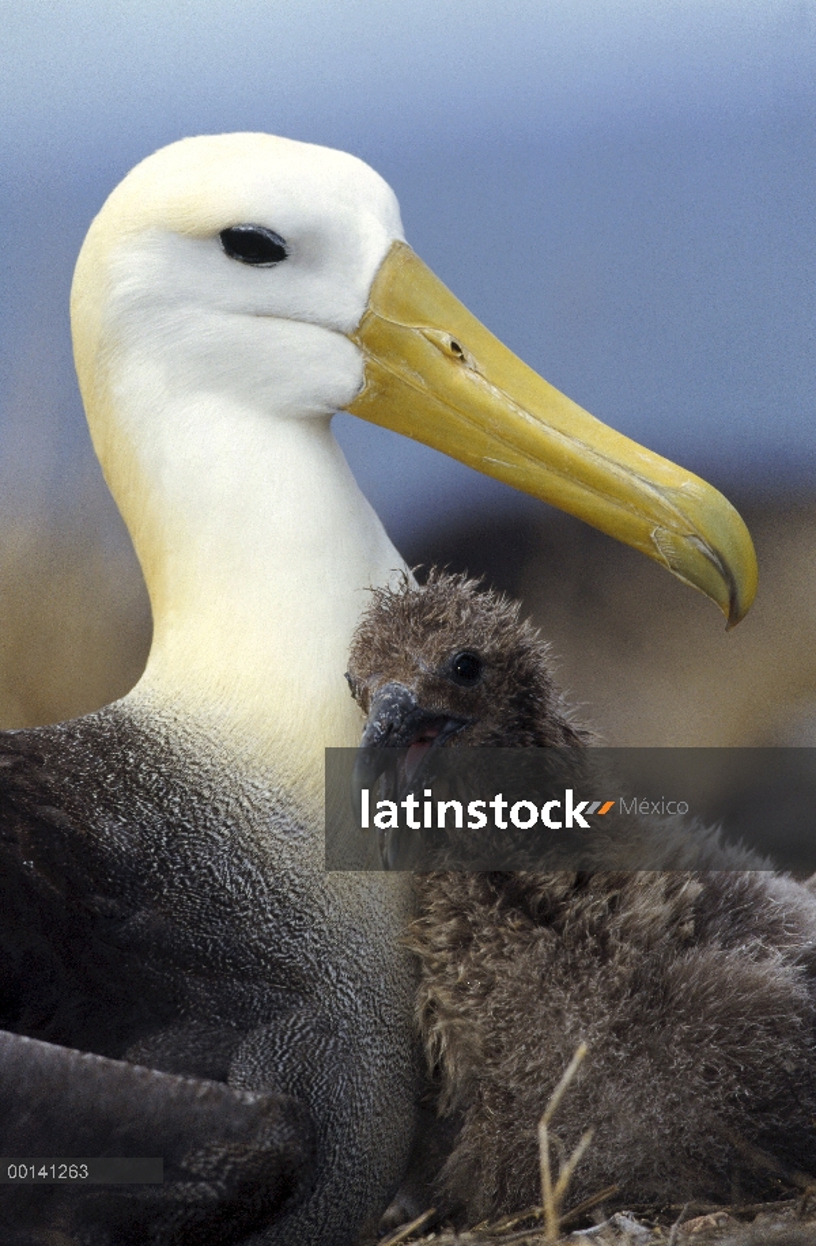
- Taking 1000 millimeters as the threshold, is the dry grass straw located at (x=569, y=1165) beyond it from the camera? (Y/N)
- N
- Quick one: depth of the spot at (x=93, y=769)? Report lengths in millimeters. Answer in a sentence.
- I'd say 666 millimeters.
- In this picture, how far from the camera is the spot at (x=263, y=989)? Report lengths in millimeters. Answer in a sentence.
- The spot at (x=263, y=989) sits about 633 millimeters away.
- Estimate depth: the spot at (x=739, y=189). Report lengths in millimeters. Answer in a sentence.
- The camera is 841 millimeters from the spot at (x=739, y=189).
